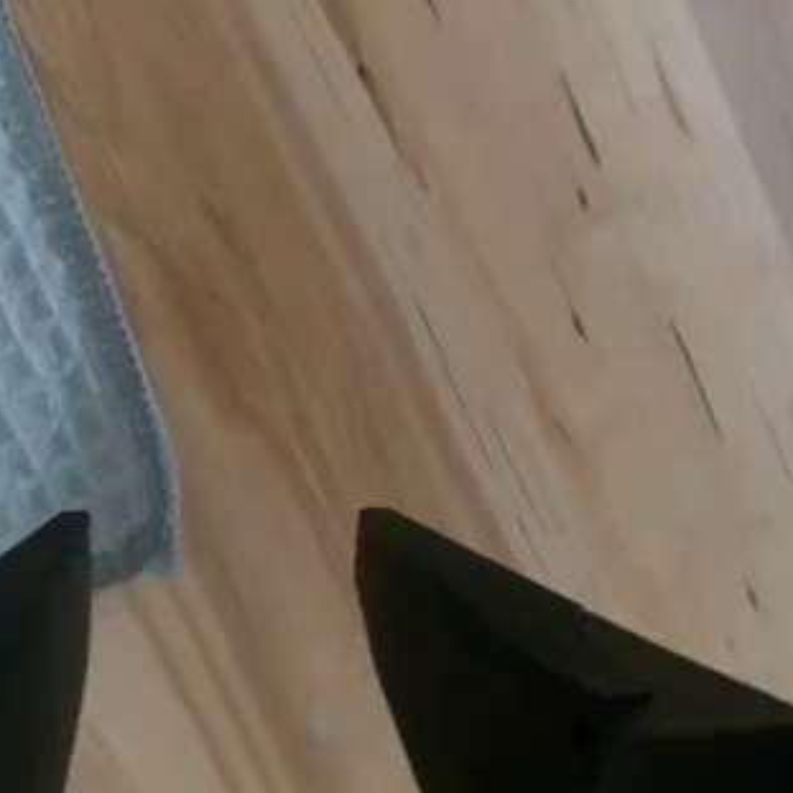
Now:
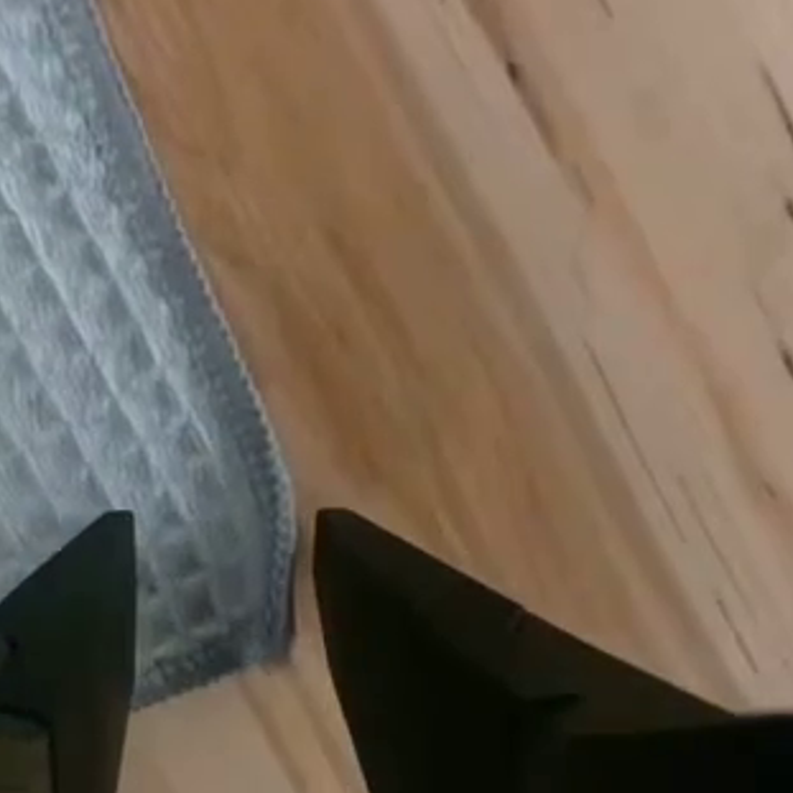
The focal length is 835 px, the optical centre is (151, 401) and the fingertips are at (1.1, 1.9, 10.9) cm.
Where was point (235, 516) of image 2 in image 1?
[117, 448]
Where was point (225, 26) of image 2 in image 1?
[118, 20]
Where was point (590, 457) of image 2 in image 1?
[419, 400]
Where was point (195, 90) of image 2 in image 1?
[90, 74]
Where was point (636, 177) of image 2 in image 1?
[460, 166]
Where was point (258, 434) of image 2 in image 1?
[135, 379]
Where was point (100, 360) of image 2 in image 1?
[6, 309]
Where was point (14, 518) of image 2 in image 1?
out of view
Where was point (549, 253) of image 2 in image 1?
[388, 227]
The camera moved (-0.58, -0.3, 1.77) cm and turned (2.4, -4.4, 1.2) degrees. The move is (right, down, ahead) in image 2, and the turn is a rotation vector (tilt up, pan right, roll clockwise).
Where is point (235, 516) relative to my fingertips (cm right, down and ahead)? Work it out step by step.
Match in image 1: (117, 448)
Lens distortion: small
With the camera's turn undone = (117, 448) rotated by (-2.4, 4.4, -1.2) degrees = (183, 483)
Disparity in x = 183 - 235 = -52 px
Pixels from centre = 183 - 151 = 32 px
Depth = (focal length * move right - pixels from centre * move ahead) / disparity = (835 * (-0.58) - 32 * 1.77) / (-52) = (-484.3 - 56.64) / (-52) = -540.94 / (-52) = 10.4 cm
Right of the camera = (x - centre x) * depth / focal length = (235 - 151) * 10.4 / 835 = 1.0 cm
Down from the camera = (y - centre y) * depth / focal length = (516 - 401) * 10.4 / 835 = 1.4 cm
Offset = (right, down, depth) - fingertips = (1.0, 1.4, 10.4) - (1.1, 1.9, 10.9) = (-0.1, -0.5, -0.5) cm
Between the fingers? yes
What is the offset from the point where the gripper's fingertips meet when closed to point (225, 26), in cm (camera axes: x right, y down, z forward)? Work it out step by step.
Match in image 1: (118, 20)
Lens distortion: small
With the camera's turn undone = (118, 20) rotated by (-2.4, 4.4, -1.2) degrees = (175, 62)
Disparity in x = 175 - 225 = -50 px
Pixels from centre = 175 - 151 = 24 px
Depth = (focal length * move right - pixels from centre * move ahead) / disparity = (835 * (-0.58) - 24 * 1.77) / (-50) = (-484.3 - 42.48) / (-50) = -526.78 / (-50) = 10.5 cm
Right of the camera = (x - centre x) * depth / focal length = (225 - 151) * 10.5 / 835 = 0.9 cm
Down from the camera = (y - centre y) * depth / focal length = (26 - 401) * 10.5 / 835 = -4.7 cm
Offset = (right, down, depth) - fingertips = (0.9, -4.7, 10.5) - (1.1, 1.9, 10.9) = (-0.2, -6.6, -0.4) cm
Between the fingers? no
